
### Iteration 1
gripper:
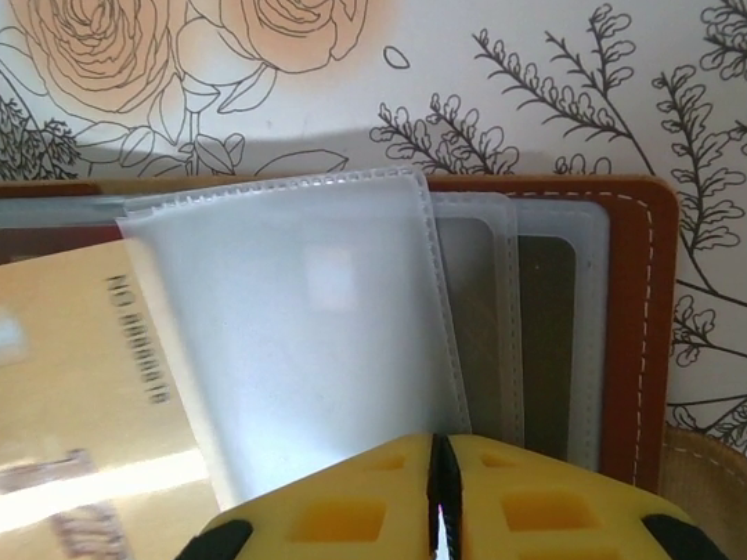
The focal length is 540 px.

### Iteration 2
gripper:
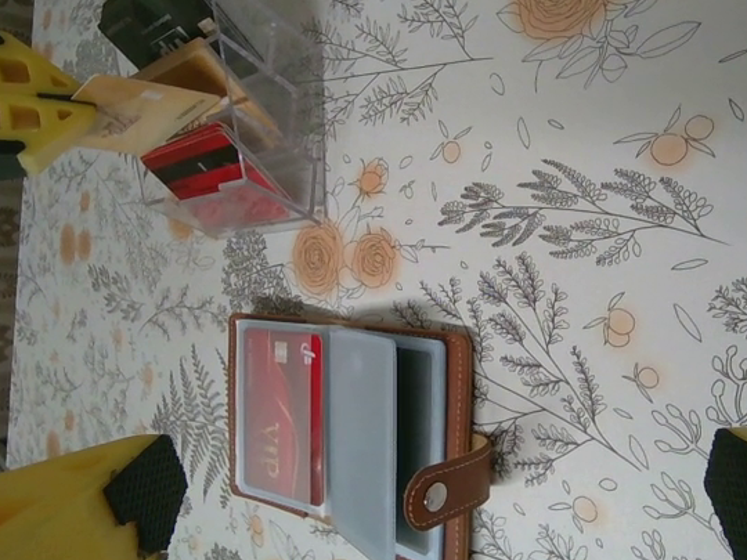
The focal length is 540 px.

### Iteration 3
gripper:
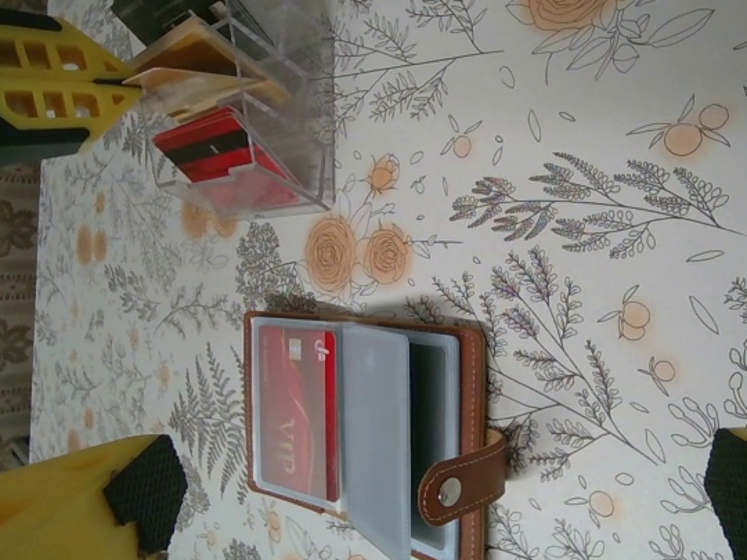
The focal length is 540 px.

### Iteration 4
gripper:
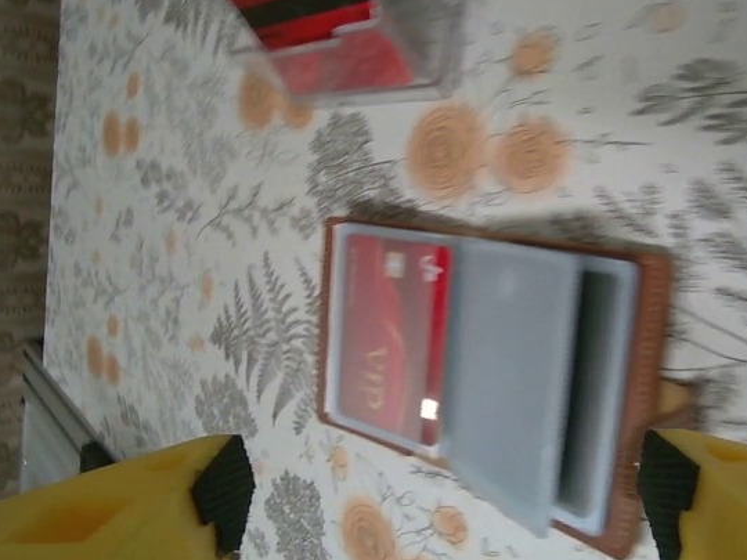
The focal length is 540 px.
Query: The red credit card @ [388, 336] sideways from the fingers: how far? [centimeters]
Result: 2.3cm left.
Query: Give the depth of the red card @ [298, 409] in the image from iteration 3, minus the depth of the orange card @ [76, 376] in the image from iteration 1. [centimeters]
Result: 18.5cm.
